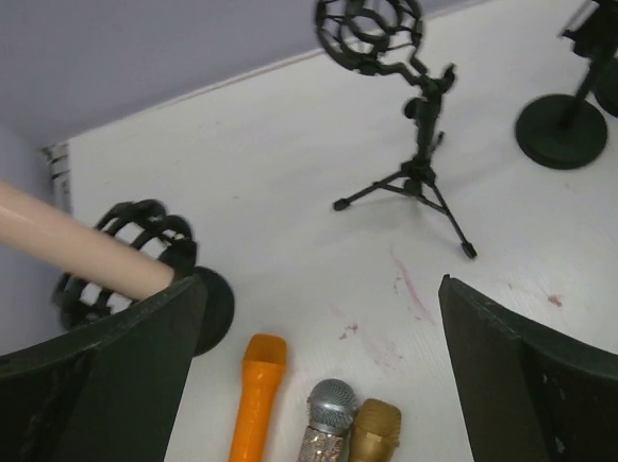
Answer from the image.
Name the object, the gold microphone at (374,438) or the pale pink microphone at (34,227), that is farther from the gripper's fingertips. -> gold microphone
Where is the pale pink microphone at (34,227) relative to the glittery silver microphone at (332,400) in the image, left or right? -> left
Down or up: in the picture, where is the orange microphone at (264,365) compared with the pale pink microphone at (34,227)? -> down
For the pale pink microphone at (34,227) to reach the glittery silver microphone at (332,400), which vertical direction in the image does it need to move? -> down
From the camera's view, does the gold microphone at (374,438) sit to the right or to the left of the orange microphone at (264,365)? -> right
If the pale pink microphone at (34,227) is the reference, is the glittery silver microphone at (332,400) farther from the camera or closer? -> farther
